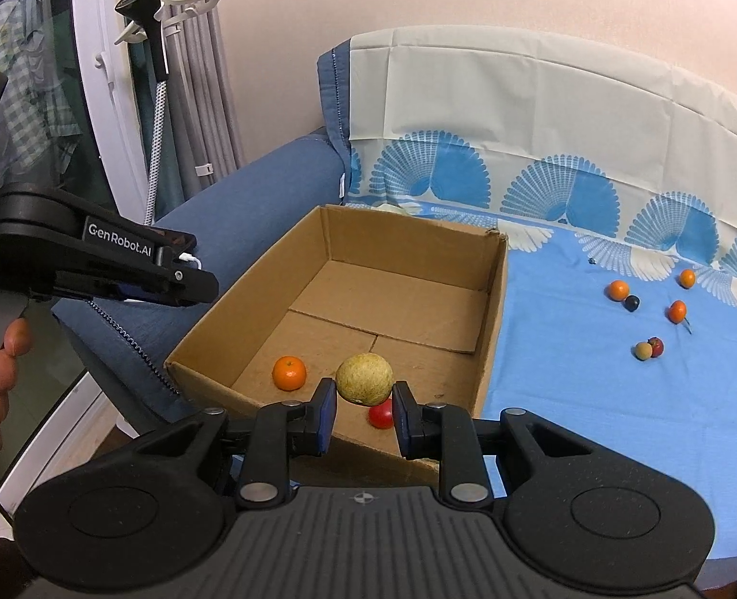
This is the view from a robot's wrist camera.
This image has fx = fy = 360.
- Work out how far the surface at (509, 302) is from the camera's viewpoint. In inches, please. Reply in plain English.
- The surface at (509, 302) lies at roughly 20.7 in from the camera.
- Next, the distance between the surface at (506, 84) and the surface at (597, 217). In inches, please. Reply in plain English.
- Measured in 3D, the distance from the surface at (506, 84) to the surface at (597, 217) is 13.1 in.
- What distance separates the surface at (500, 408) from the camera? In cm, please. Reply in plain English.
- The surface at (500, 408) lies at roughly 38.5 cm from the camera.
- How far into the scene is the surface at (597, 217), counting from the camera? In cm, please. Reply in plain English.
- The z-distance from the camera to the surface at (597, 217) is 63.3 cm.
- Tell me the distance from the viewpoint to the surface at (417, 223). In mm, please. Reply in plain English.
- The camera is separated from the surface at (417, 223) by 482 mm.
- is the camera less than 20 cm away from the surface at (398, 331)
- no
